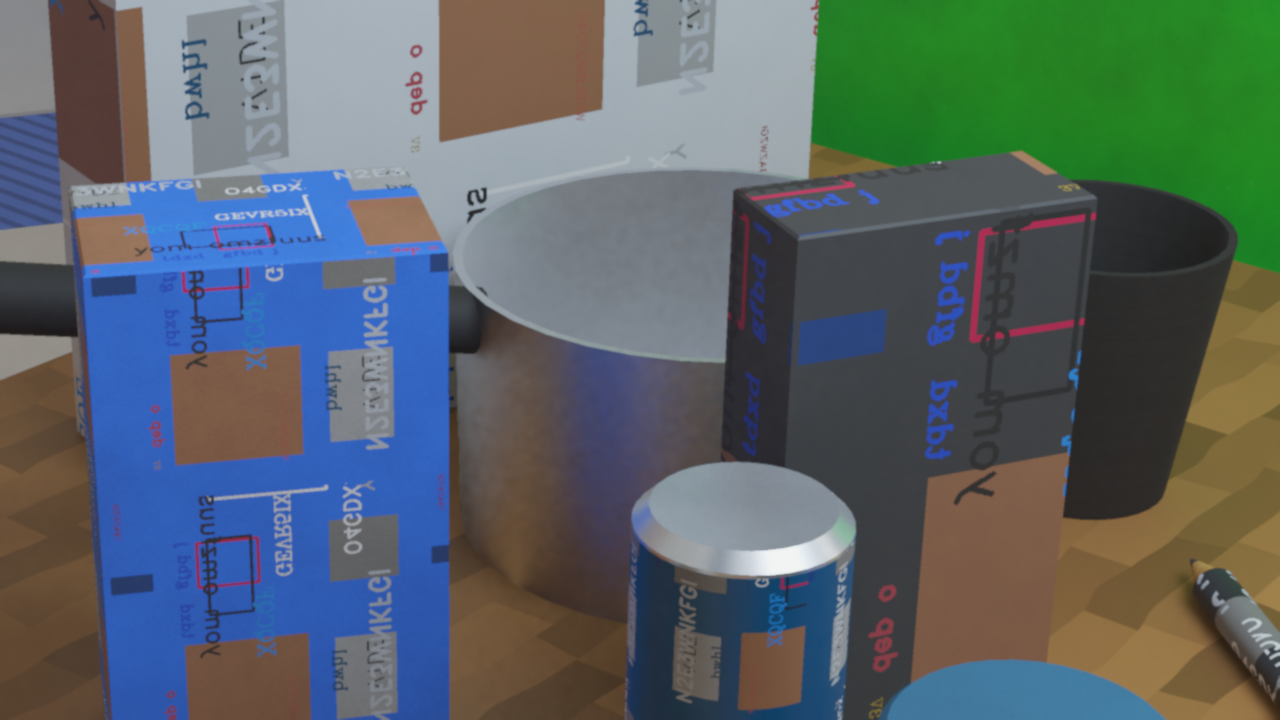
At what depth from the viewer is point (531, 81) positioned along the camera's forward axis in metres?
0.922

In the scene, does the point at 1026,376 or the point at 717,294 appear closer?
the point at 1026,376

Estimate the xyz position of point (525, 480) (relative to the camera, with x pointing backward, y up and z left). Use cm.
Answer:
(-81.5, -3.8, 3.6)

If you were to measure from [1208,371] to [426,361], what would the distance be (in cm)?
43.7

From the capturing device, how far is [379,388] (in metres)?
0.668

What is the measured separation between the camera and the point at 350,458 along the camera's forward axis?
0.675 metres

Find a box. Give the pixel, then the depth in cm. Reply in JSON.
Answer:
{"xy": [266, 445], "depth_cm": 66.7}

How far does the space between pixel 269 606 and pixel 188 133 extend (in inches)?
8.64

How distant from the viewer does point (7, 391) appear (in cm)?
95.7

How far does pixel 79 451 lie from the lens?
91.4cm

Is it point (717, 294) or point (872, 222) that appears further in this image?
point (717, 294)

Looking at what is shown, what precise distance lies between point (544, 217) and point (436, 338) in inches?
9.56

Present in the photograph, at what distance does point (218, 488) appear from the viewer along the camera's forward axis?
66.8 cm

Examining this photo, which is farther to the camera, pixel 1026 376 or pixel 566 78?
pixel 566 78

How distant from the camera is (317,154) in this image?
0.880 metres

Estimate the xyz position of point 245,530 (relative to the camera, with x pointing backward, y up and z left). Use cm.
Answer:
(-67.5, -4.5, 10.4)

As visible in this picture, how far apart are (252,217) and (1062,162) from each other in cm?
62.2

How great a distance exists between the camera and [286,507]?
67.6cm
